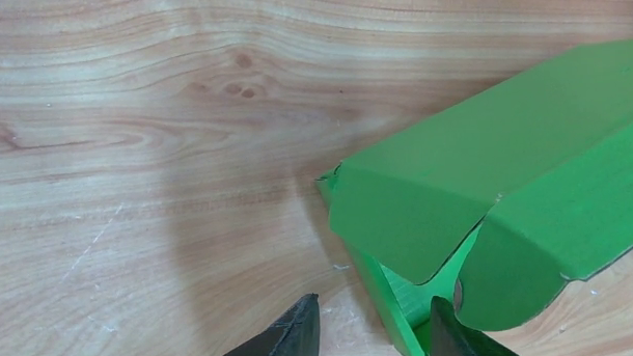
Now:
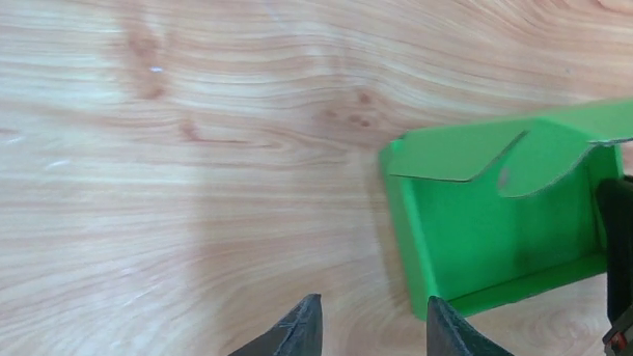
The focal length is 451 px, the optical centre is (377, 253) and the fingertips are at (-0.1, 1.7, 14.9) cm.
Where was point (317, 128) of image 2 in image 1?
[184, 108]
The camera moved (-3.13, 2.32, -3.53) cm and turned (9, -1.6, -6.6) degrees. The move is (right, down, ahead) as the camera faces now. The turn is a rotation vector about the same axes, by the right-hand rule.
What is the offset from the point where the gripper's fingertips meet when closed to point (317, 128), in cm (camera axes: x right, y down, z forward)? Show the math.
Match in image 1: (184, 108)
Lens distortion: small
With the camera's turn undone = (184, 108) rotated by (-9, 1.6, 6.6) degrees = (219, 165)
Disparity in x = 219 − 317 = -98 px
Pixels from centre = 219 − 377 = -158 px
Depth = (focal length × move right − pixels from centre × move ahead) ÷ disparity = (451 × (-3.13) − (-158) × (-3.53)) ÷ (-98) = (-1411.63 − 557.74) ÷ (-98) = -1969.37 ÷ (-98) = 20.1 cm
Right of the camera = (x − centre x) × depth ÷ focal length = (317 − 377) × 20.1 ÷ 451 = -2.7 cm
Down from the camera = (y − centre y) × depth ÷ focal length = (128 − 253) × 20.1 ÷ 451 = -5.6 cm
From the fingertips = (right, down, depth) − fingertips = (-2.7, -5.6, 20.1) − (-0.1, 1.7, 14.9) = (-2.6, -7.3, 5.2) cm
Would the fingertips close on that exact spot? no
